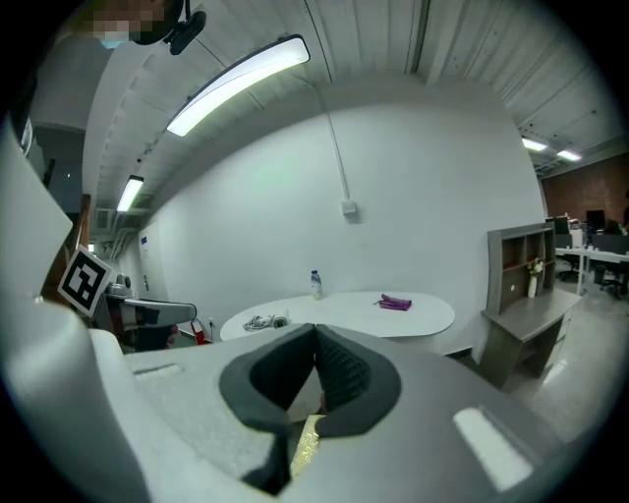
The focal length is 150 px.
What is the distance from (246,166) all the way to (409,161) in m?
1.37

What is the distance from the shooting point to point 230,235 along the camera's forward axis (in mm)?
1304

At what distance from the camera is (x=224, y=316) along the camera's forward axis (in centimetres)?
142.5

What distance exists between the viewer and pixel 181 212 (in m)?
1.57

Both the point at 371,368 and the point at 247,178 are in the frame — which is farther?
the point at 247,178

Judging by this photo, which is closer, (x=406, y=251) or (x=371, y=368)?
(x=371, y=368)

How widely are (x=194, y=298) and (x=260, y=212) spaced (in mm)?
1533

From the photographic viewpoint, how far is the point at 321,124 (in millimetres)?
987

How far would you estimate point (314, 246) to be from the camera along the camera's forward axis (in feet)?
3.53

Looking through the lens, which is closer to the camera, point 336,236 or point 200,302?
point 336,236

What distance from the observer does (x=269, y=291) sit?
1215 mm

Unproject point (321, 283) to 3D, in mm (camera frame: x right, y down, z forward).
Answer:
(47, 239, 1079)

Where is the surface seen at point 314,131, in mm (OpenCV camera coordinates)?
(-4, -972, 1008)

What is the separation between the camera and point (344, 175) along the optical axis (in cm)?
97.7

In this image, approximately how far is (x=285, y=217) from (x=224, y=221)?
695 mm

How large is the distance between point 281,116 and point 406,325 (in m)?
1.79

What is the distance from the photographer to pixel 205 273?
1461 mm

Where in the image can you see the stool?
(306, 442)
